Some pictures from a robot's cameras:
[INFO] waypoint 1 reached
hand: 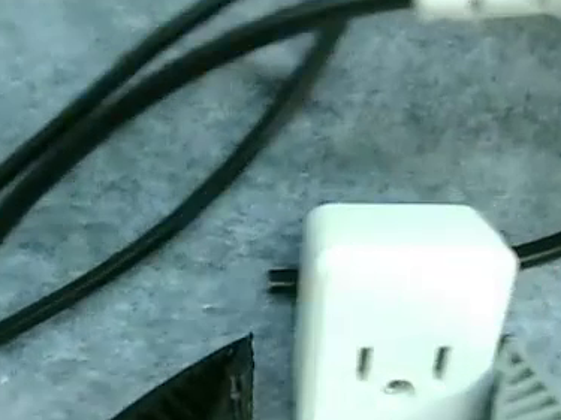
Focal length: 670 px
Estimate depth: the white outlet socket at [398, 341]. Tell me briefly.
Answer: Looks like 10.1 cm.
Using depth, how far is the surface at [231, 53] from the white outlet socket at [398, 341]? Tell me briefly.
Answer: That's roughly 4.8 cm.
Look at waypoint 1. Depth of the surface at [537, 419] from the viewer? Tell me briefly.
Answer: The camera is 9.9 cm from the surface at [537, 419].
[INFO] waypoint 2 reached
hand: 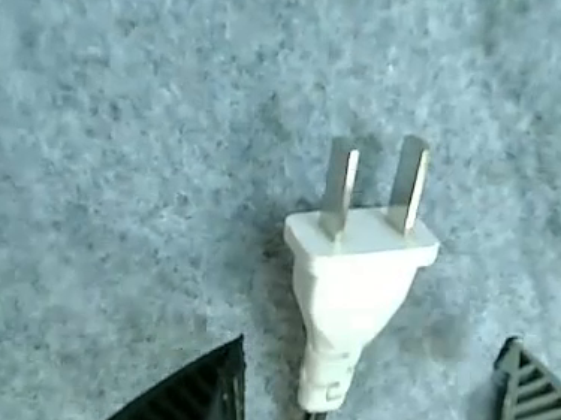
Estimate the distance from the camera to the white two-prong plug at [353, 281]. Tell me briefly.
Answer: Roughly 10.6 cm.
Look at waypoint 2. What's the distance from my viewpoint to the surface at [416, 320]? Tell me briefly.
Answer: Depth: 12.5 cm.
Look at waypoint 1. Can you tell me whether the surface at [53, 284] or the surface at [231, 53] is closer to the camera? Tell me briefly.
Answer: Closer: the surface at [231, 53]
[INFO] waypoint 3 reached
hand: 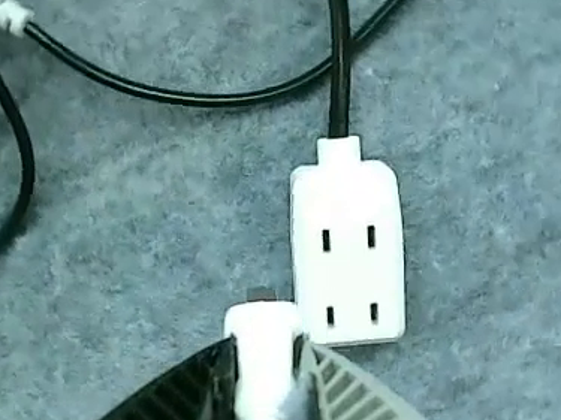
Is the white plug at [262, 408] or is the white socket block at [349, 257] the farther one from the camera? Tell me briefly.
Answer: That's the white socket block.
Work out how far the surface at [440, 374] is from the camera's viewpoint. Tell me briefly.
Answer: 20.9 cm from the camera.
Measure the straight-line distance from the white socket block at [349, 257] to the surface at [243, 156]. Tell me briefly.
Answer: 4.3 cm or so.
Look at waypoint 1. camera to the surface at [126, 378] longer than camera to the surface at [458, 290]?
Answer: Yes
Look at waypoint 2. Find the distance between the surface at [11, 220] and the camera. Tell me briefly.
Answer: 12.0 cm, roughly.
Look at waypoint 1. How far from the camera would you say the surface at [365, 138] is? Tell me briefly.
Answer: Approximately 11.6 cm.
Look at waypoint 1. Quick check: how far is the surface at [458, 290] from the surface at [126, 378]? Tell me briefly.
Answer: Approximately 6.1 cm.
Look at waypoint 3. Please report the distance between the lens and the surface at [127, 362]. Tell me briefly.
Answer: 20.7 cm or so.
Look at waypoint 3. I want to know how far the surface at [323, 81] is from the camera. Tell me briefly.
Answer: Around 19.2 cm.
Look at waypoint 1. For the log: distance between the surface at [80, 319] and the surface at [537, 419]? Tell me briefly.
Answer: About 7.7 cm, straight-line.
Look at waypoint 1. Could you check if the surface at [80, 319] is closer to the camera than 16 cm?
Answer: Yes
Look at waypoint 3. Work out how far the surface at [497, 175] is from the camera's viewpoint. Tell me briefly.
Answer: It's about 19.8 cm away.
